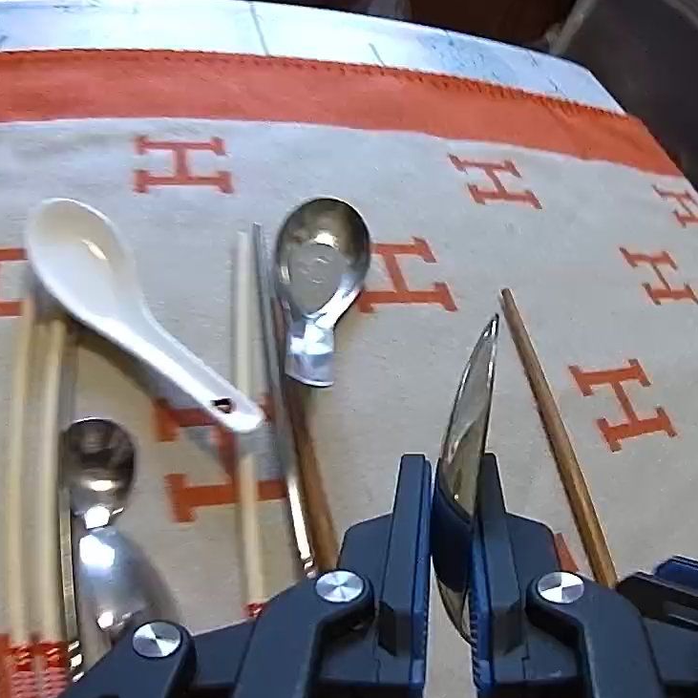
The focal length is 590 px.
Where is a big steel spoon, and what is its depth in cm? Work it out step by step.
Position in the image: (321, 271)
Edges: (275, 280), (355, 300)
Apparent size = √((355 − 275)² + (300 − 280)²) = 82 px
Physical size ≈ 3.4 cm
Depth = focal length × physical size ÷ apparent size = 590 × 3.4 ÷ 82 = 24.5 cm
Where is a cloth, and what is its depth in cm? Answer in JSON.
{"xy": [631, 271], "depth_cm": 33.3}
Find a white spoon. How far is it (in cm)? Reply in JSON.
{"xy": [125, 300], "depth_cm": 20.0}
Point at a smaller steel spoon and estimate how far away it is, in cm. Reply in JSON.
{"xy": [101, 519], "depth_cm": 15.2}
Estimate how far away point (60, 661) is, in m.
0.121
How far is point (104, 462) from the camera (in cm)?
15.6
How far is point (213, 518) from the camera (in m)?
0.169
